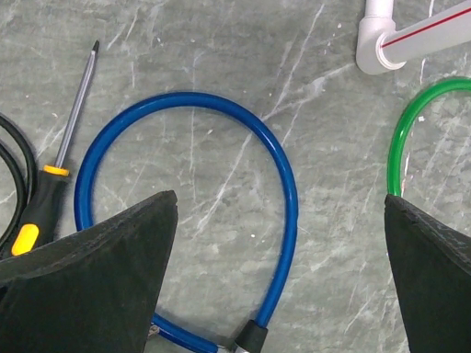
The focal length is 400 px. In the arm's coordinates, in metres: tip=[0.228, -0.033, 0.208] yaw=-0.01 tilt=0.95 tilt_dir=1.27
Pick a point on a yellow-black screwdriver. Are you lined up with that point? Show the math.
Yellow-black screwdriver: at (40, 217)
Where the gripper would land if lowered vertically: (199, 175)
Gap right in the image ≈ -0.112 m
Gap up in the image ≈ -0.028 m
Image right, in the arm's axes = (cos(yaw), sin(yaw)) = (cos(-0.01), sin(-0.01)) = (1.000, -0.010)
Image up, in the arm's axes = (-sin(yaw), cos(yaw)) = (0.010, 1.000)
Move = gap right · image right + gap up · image up = -0.112 · (1.000, -0.010) + (-0.028) · (0.010, 1.000) = (-0.112, -0.027) m
Goal = tip + move = (0.228, -0.033) + (-0.112, -0.027) = (0.116, -0.060) m
Distance to move = √((-0.112)² + (-0.027)²) = 0.115 m
Lined up (within 0.02 m)? 0.115 ≥ 0.02, so no
